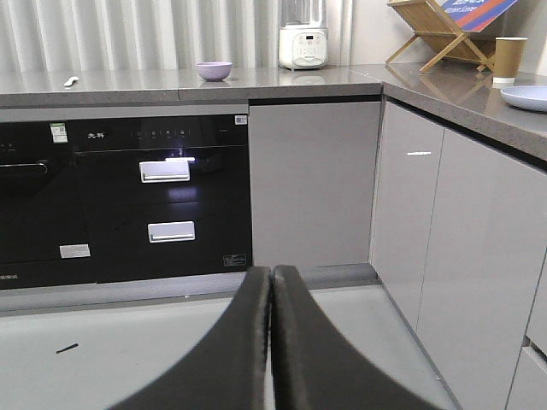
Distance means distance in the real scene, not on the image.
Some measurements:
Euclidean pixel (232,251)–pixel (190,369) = 1.57 m
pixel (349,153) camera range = 1.52 m
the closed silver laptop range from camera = not in the image
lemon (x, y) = lemon not found
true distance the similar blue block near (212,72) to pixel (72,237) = not visible
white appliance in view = yes
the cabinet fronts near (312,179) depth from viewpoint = 1.55 m
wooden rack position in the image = (431,35)
